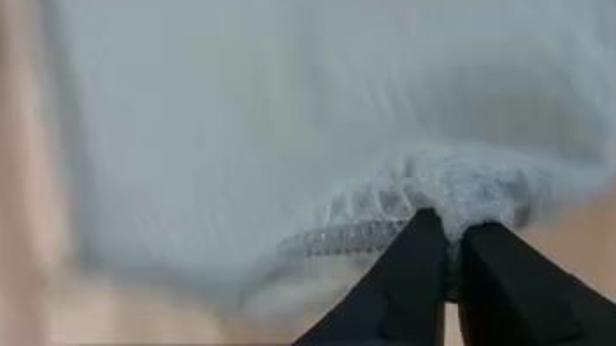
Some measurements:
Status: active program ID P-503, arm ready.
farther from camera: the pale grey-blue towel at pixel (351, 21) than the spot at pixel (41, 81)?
No.
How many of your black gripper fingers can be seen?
Two black gripper fingers can be seen.
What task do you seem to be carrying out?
Handling or folding a cloth
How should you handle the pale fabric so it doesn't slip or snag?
Pinch the edge firmly, move slowly
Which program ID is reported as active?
The active program ID is P-503.
